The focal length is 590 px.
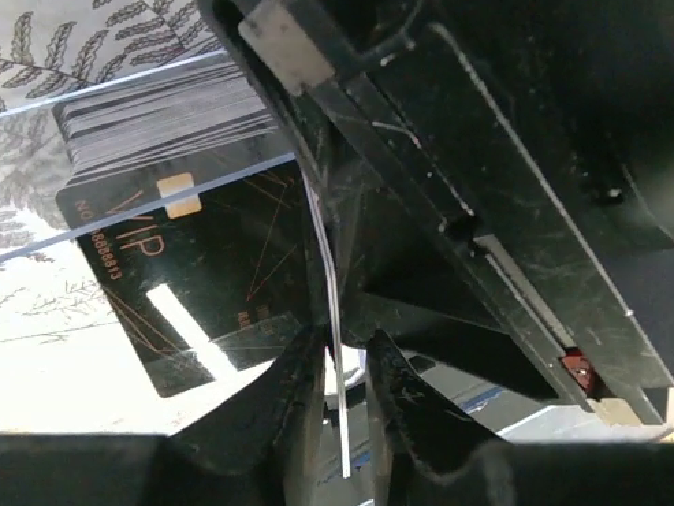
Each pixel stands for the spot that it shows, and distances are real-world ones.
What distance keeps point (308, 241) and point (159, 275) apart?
4.2 cm

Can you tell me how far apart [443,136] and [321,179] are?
1.44 inches

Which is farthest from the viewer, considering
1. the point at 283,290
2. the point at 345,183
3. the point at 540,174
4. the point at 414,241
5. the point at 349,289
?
the point at 283,290

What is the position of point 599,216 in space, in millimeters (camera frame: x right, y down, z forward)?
(34, -5, 75)

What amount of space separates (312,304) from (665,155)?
0.132m

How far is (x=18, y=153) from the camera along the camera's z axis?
0.169m

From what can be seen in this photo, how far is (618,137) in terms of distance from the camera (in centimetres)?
6.9

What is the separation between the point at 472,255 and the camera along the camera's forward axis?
9.0cm

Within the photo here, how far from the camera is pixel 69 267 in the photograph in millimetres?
200

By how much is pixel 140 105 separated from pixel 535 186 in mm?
120

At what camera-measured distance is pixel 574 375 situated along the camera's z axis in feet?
0.330

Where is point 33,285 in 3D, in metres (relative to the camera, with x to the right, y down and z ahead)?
(-0.102, 0.011, 0.199)

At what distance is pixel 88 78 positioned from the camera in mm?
164

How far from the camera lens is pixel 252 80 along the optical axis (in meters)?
0.085

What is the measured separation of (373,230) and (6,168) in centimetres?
11.4

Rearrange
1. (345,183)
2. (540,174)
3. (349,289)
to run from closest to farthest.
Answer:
(540,174)
(345,183)
(349,289)

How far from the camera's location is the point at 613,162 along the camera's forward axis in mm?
71

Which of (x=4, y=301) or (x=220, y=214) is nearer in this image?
(x=220, y=214)

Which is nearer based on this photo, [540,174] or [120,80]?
[540,174]

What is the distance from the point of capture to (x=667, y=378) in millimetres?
85

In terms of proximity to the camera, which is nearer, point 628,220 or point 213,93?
point 628,220

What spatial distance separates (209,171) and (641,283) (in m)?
0.101

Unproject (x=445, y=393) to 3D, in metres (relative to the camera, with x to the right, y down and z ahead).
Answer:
(0.065, 0.084, 0.349)
